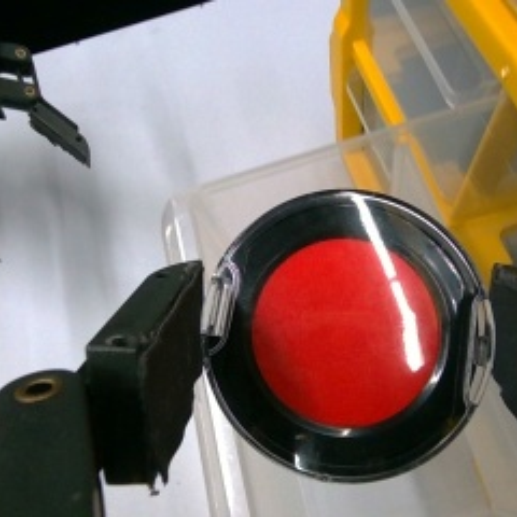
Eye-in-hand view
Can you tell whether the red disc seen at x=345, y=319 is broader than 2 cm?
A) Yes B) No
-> A
